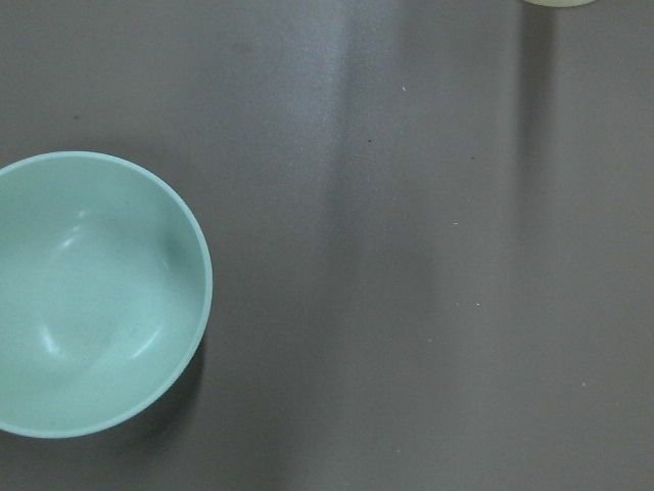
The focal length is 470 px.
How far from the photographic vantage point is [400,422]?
0.927 feet

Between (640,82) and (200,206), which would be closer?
(200,206)

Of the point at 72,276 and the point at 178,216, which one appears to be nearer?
the point at 178,216

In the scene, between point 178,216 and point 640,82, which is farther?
point 640,82

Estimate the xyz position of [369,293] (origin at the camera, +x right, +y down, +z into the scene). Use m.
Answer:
(0.026, 0.030, 0.293)

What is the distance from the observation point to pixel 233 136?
301mm

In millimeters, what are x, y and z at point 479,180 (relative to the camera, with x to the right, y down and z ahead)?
(100, -42, 311)

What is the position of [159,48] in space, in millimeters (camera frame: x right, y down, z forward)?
(-109, -127, 306)

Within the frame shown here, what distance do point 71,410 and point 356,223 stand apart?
185 millimetres

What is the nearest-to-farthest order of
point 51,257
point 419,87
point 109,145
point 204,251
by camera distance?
1. point 204,251
2. point 51,257
3. point 109,145
4. point 419,87

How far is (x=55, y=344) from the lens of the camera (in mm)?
265

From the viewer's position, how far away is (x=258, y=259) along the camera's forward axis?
29.1cm

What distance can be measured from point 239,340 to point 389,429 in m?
0.104

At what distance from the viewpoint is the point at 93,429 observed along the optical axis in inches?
8.42

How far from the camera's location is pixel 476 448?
0.284 metres

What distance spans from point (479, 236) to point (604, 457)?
15.5cm

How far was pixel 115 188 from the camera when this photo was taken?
0.252m

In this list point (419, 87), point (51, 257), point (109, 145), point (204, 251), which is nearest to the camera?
point (204, 251)

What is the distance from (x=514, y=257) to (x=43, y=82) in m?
0.319

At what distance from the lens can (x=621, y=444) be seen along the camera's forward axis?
29.2 centimetres

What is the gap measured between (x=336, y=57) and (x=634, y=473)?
1.063 ft

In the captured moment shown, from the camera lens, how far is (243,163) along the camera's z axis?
299 millimetres

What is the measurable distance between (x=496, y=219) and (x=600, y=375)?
0.118 meters
